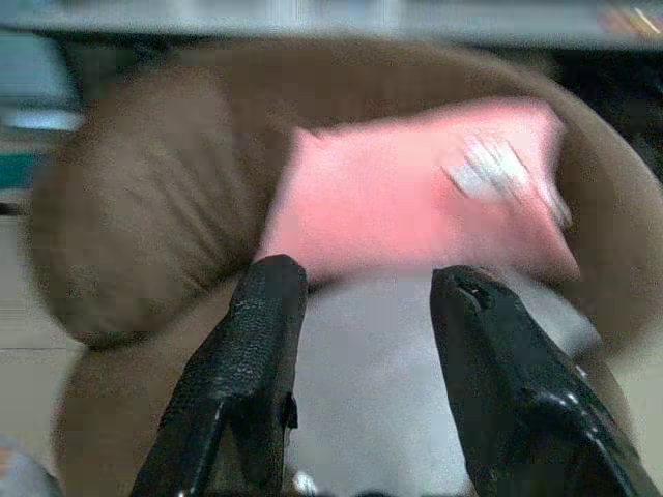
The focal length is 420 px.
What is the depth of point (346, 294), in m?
0.471
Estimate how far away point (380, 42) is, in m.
0.733
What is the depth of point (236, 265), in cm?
71.3
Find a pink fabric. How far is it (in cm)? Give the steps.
Pixel: (367, 199)
Endpoints: (279, 191), (553, 187)
Span in the image = √((553 − 279)² + (191 − 187)²) = 274 px
Actual span ≈ 35.1 cm
Distance = focal length × actual span / span in the image = 420 × 35.1 / 274 = 53.8 cm
